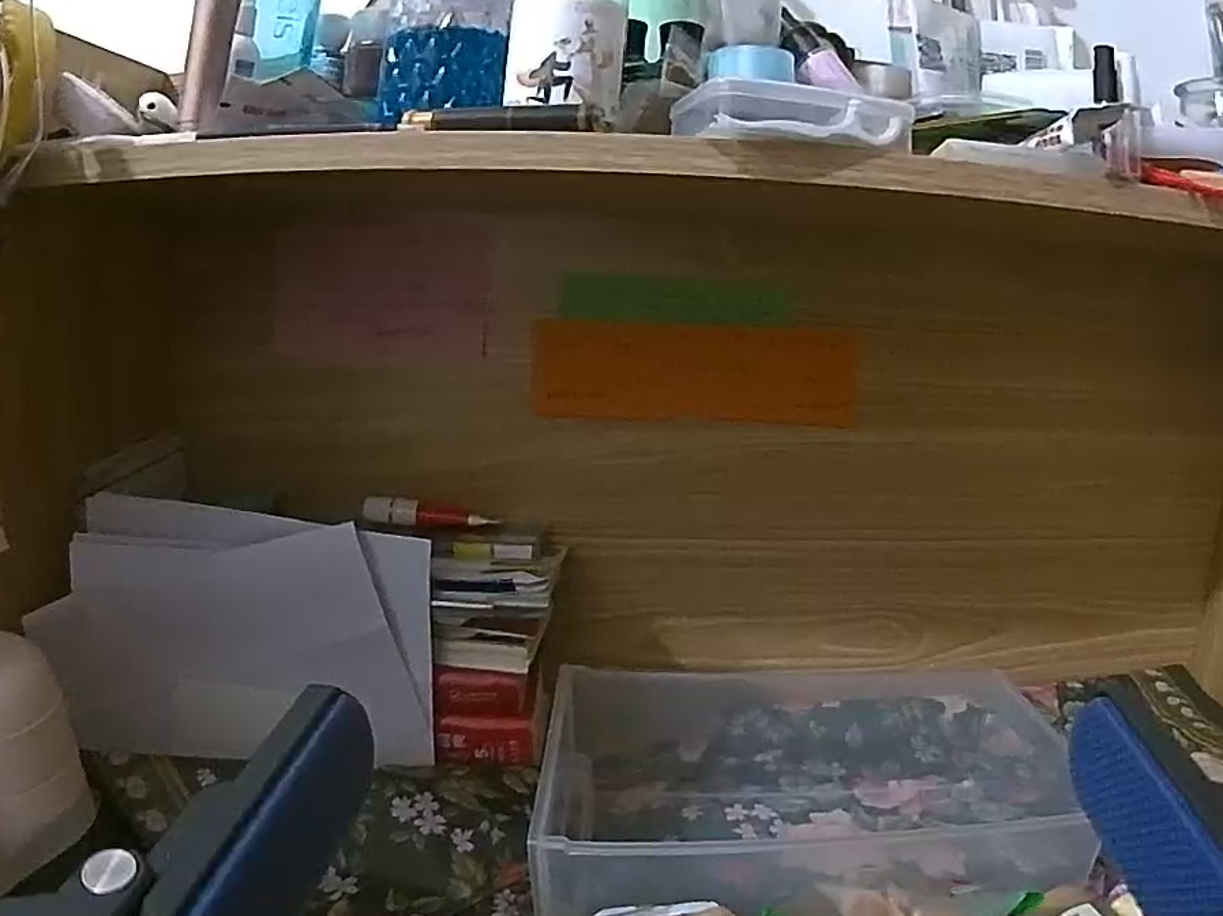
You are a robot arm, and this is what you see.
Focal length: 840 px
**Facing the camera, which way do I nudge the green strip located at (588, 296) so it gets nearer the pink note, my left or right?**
Right

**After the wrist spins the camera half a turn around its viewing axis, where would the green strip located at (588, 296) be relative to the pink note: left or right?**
Left

